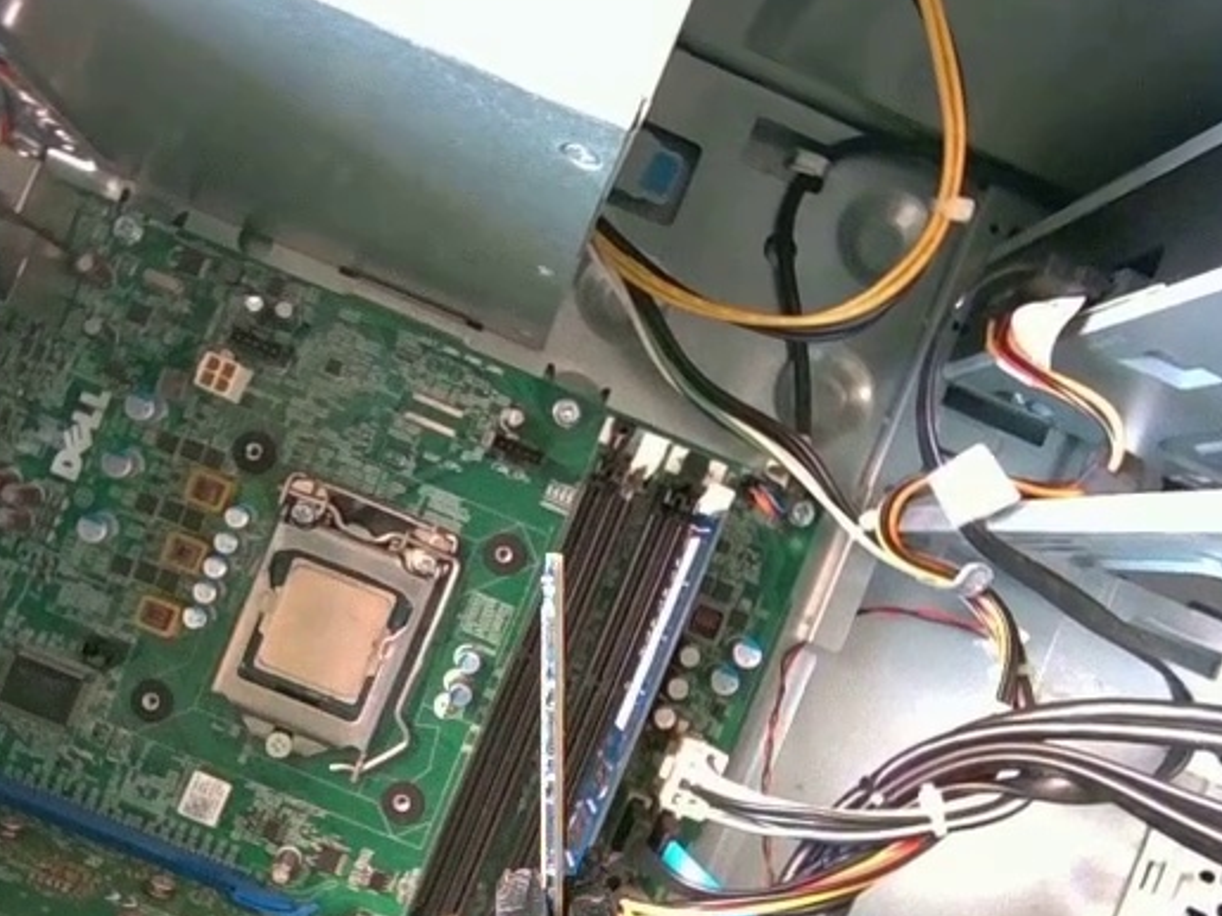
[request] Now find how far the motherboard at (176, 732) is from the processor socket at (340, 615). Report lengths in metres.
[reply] 0.057 metres
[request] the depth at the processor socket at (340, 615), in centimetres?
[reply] 25.8 centimetres
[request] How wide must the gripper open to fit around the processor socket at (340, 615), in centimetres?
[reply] 5.0 centimetres
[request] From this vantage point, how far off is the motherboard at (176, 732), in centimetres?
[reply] 26.1 centimetres
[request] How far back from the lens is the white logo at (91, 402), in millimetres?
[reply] 260 millimetres
